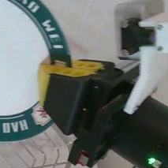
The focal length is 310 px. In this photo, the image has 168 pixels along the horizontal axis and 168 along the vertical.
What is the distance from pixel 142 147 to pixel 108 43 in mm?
610

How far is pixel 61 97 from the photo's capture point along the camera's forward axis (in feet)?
0.861

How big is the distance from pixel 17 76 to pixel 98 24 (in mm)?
469

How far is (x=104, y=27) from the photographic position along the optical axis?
766 mm

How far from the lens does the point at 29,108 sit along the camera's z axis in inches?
12.73

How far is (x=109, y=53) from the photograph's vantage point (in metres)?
0.873

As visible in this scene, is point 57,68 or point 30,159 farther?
point 30,159

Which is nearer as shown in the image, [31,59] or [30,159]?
[31,59]

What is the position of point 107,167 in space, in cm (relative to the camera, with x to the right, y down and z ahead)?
(6.7, 23.7, 86.6)

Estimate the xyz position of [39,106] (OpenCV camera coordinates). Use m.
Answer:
(-0.046, 0.024, 0.319)

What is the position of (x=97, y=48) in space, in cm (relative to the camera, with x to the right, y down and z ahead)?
(3.4, -9.3, 83.9)

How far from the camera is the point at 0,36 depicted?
297mm

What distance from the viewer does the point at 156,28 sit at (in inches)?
8.20

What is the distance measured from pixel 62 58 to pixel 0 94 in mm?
87

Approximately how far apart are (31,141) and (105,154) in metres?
0.422

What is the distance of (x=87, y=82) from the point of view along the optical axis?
0.817 ft

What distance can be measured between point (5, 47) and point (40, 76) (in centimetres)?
4.9

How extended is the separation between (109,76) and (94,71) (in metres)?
0.015

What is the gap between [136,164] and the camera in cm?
25.1

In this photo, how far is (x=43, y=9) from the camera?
27.1cm
